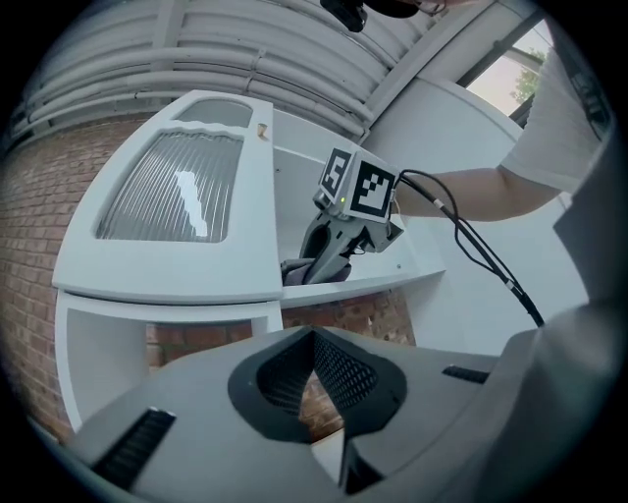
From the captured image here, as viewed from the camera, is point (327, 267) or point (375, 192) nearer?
point (375, 192)

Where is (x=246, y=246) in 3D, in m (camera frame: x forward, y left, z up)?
(0.158, 0.076, 0.006)

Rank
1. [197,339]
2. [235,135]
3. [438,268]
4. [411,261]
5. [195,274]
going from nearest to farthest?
[195,274], [235,135], [197,339], [411,261], [438,268]

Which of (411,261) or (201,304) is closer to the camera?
(201,304)

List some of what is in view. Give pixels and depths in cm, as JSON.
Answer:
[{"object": "white wooden shelf", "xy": [369, 282], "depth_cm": 24.6}]

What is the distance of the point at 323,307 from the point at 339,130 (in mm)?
1395

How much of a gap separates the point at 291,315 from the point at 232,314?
36.2 centimetres

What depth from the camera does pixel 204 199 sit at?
16.3cm

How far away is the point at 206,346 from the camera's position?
304 mm

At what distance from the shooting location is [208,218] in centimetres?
15.6

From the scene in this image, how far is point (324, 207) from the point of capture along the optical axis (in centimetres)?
19.7

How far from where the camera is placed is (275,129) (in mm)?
476

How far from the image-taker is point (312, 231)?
0.234m

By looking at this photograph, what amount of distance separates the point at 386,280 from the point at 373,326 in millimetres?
464

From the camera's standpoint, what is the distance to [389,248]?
0.462m

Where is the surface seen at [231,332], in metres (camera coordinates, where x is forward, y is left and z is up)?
(0.352, 0.232, -0.227)

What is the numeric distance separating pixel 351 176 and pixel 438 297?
2.341 feet

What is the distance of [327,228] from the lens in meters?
0.207
